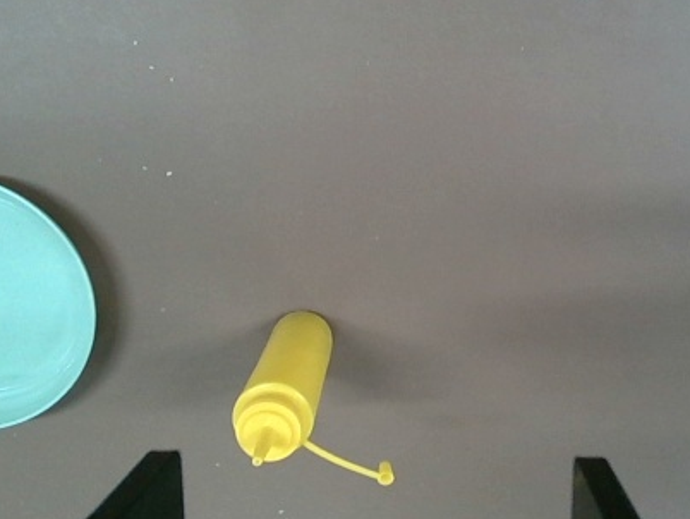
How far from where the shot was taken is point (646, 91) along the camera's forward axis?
46.8 centimetres

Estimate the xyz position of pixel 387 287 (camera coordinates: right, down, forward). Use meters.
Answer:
(0.034, 0.022, 0.522)

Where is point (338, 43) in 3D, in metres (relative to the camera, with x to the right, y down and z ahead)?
(-0.004, -0.156, 0.476)

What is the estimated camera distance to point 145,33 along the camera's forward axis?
48.3 centimetres

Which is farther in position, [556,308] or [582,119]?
[556,308]

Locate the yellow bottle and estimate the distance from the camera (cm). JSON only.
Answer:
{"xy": [287, 385], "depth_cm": 40.6}

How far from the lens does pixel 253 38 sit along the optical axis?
18.85 inches

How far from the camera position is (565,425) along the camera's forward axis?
54.4cm

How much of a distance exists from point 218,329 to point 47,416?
159 millimetres

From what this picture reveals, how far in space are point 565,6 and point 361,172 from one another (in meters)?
0.193

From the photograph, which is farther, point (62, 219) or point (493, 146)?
point (62, 219)

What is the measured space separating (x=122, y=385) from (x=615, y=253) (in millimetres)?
405

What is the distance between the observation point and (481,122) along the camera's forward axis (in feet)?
1.585

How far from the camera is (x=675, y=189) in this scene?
1.594 ft

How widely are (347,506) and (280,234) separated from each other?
9.52 inches

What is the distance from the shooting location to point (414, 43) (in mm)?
472

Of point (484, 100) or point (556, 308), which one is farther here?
point (556, 308)

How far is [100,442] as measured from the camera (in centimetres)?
57.4
